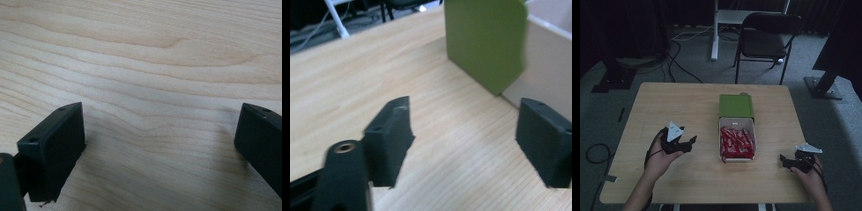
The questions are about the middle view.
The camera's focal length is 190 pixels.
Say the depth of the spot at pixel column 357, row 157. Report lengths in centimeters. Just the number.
6.6
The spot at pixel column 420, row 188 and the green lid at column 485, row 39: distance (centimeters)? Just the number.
17.9
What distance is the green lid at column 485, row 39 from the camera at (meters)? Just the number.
0.219
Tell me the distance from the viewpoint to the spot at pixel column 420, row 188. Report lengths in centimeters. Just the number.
19.3
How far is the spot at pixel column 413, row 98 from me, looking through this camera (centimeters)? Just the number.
27.5
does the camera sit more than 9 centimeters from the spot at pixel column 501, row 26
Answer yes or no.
yes
